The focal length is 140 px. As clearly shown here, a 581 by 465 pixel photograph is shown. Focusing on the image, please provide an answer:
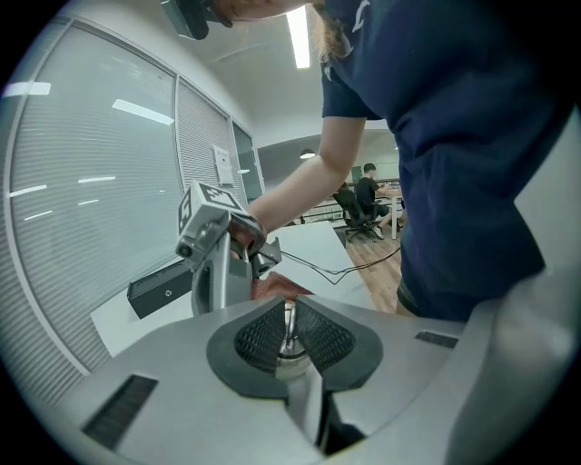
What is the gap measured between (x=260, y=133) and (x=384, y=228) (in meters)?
3.33

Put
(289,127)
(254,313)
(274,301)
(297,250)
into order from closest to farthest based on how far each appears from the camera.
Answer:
(254,313)
(274,301)
(297,250)
(289,127)

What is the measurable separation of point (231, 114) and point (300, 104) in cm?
153.8

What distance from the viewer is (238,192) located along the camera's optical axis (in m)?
1.76

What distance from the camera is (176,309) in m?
0.29

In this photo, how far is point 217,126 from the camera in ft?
4.42

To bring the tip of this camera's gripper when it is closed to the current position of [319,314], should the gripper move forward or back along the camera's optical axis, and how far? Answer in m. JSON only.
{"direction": "back", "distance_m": 0.029}

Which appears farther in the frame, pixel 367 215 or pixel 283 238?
pixel 367 215

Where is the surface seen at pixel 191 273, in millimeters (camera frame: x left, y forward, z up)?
(325, 383, -148)

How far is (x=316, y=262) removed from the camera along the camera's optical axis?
434mm

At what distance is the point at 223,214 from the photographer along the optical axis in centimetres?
14.8

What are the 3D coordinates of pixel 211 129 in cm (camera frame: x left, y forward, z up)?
(89.3, 122.9, 113.4)

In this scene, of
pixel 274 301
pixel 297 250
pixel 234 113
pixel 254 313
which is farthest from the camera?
pixel 234 113

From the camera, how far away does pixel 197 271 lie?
0.480 ft

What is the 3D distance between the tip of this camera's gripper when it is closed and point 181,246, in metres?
0.14

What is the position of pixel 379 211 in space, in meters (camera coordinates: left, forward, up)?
(-1.583, 2.143, 0.312)

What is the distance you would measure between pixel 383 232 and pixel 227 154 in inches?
117.71

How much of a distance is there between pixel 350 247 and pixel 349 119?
2.23m

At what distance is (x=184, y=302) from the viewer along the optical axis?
1.036ft

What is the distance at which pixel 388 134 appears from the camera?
2522mm

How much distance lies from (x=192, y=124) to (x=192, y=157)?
35.9 cm

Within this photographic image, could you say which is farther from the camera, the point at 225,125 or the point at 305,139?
the point at 305,139

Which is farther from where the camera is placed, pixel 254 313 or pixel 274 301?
pixel 274 301

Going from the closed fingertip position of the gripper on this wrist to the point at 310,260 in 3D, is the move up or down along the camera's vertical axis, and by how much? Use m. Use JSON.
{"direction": "down", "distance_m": 0.055}

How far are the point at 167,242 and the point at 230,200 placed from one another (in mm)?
908

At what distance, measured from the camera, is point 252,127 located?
8.087 ft

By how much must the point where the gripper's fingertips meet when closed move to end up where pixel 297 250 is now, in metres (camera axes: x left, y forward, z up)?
(-0.024, 0.452, -0.035)
